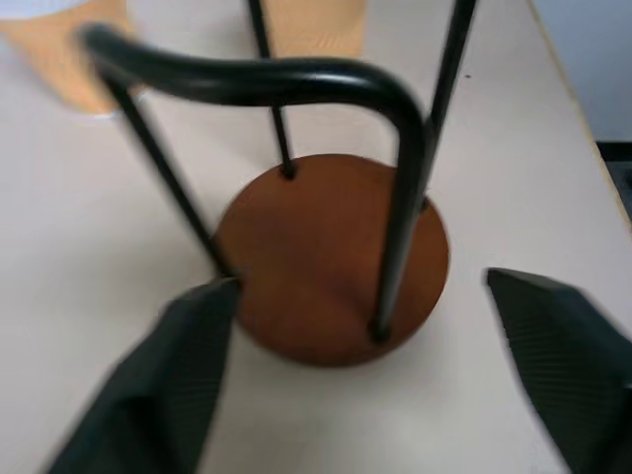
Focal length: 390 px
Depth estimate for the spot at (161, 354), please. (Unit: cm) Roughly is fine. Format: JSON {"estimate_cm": 7}
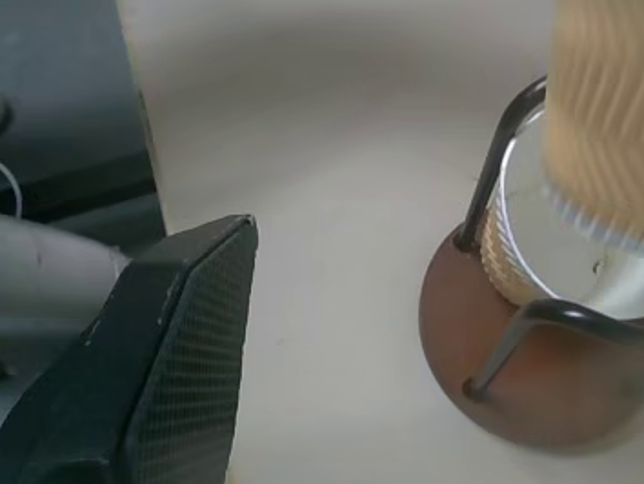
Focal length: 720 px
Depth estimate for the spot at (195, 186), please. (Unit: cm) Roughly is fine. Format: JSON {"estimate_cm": 34}
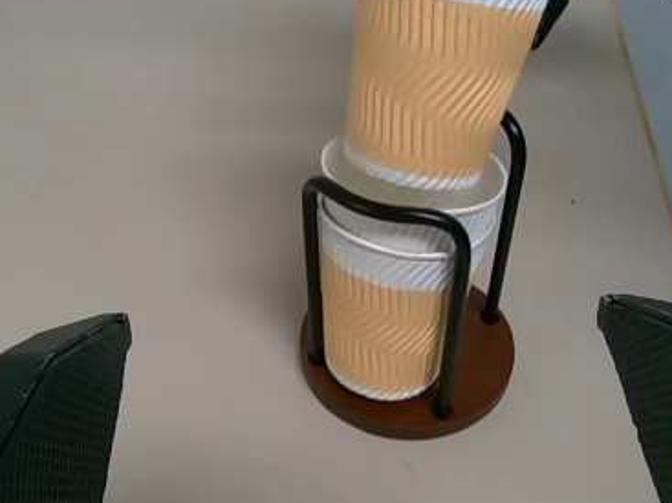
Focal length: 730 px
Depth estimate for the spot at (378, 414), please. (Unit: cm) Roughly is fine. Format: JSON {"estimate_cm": 32}
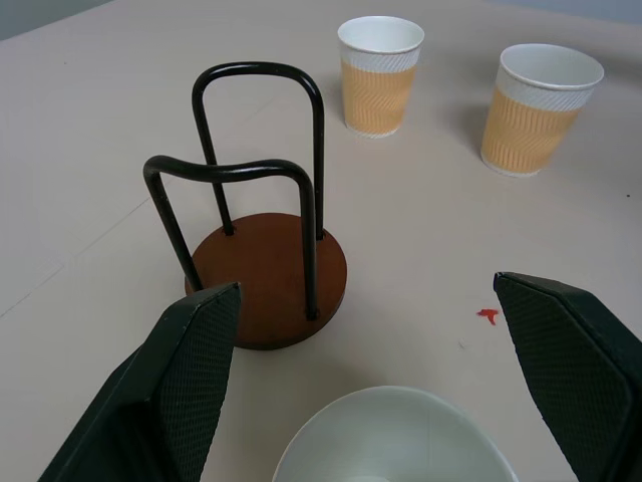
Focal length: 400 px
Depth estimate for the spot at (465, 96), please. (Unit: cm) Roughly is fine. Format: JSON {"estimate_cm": 42}
